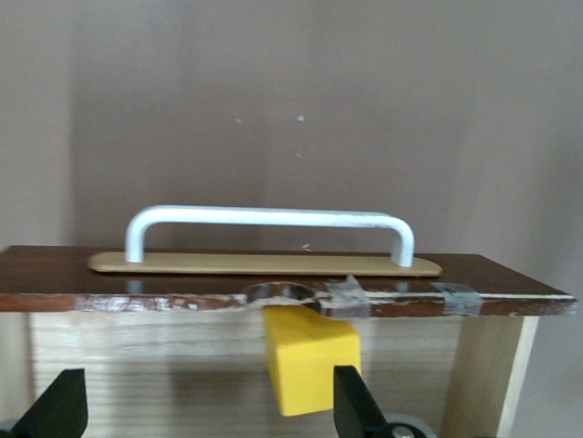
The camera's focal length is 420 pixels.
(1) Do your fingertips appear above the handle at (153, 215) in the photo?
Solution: No.
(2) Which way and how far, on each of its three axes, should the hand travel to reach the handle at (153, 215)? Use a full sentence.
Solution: To land the fingertips on the handle at (153, 215), translate the gripper 3.4 centimetres to the left, 5.6 centimetres up and 6.5 centimetres forward.
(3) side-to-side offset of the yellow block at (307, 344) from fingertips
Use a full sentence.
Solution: In the left-right direction, the yellow block at (307, 344) is displaced from the claw by 4.8 centimetres to the right.
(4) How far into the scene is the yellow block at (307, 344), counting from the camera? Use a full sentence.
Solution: The range from the camera to the yellow block at (307, 344) is 22.4 centimetres.
